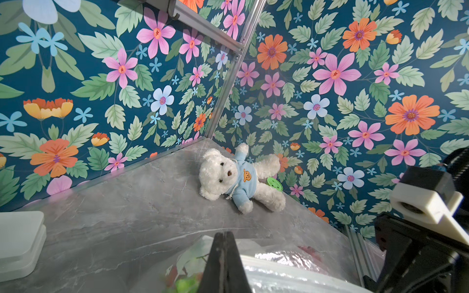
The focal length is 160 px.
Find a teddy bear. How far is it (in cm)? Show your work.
Position in the image: (228, 176)
Endpoints: (238, 145), (243, 213)
Size in pixels = sqrt((243 - 238)^2 + (213 - 145)^2) = 68 px
True size: about 21.2 cm
Distance from the camera = focal length * true size / size in pixels = 160 * 21.2 / 68 = 49.9 cm
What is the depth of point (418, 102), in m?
0.515
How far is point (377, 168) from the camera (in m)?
0.608
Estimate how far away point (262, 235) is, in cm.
48.4
